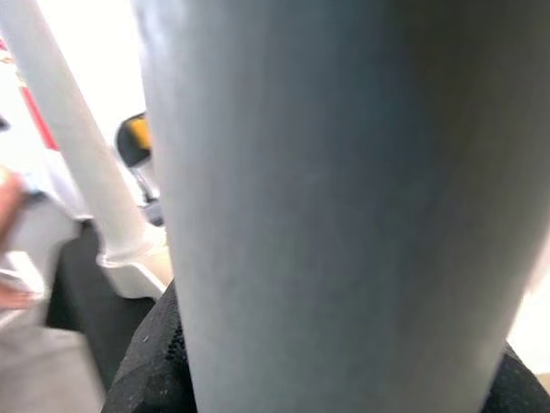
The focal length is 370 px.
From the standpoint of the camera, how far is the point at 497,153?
43mm

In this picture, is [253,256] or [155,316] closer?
[253,256]

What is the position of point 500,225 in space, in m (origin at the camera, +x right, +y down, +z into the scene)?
(0.029, 0.002, 0.047)

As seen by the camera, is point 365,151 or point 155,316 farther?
point 155,316

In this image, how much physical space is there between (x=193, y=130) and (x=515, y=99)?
0.122 feet

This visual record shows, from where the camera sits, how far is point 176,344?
65 mm

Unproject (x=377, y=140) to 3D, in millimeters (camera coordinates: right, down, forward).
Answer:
(11, -7, 41)

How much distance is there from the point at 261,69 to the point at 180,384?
0.169ft

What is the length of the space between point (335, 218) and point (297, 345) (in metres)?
0.021

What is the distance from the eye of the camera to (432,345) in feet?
0.177

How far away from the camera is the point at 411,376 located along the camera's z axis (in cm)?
5.6

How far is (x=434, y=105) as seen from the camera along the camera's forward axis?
3.9 cm

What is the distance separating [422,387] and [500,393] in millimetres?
17

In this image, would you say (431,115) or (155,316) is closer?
(431,115)

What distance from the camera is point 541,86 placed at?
41 millimetres

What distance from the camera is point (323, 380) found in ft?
0.182

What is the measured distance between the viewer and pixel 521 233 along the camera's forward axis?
1.94 inches

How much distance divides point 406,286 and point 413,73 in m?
0.026

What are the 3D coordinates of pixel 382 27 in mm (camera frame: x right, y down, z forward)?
(11, -18, 37)

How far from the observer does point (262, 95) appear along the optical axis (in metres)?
0.041
